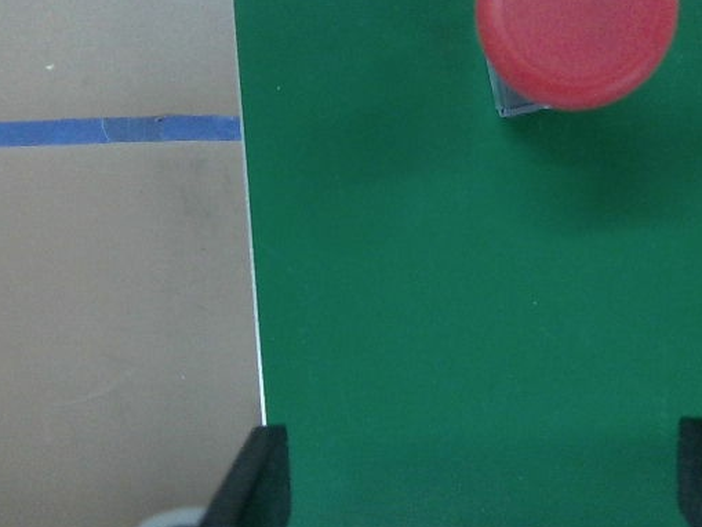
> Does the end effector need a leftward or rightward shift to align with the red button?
right
